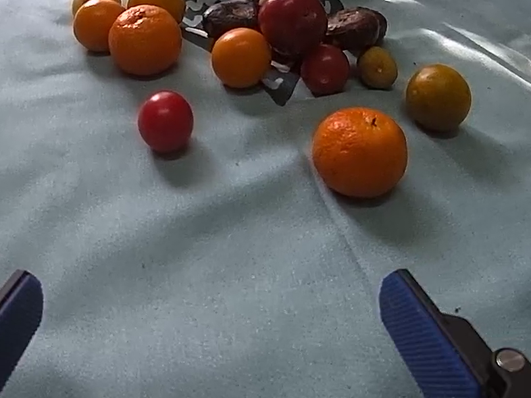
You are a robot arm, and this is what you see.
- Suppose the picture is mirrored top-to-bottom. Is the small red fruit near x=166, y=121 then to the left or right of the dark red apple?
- left
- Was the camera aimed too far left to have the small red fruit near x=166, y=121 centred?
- no
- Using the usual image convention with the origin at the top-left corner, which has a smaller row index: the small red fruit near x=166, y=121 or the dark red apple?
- the dark red apple
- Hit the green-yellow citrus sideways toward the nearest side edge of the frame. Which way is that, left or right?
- right
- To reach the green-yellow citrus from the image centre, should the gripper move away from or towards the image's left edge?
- away from
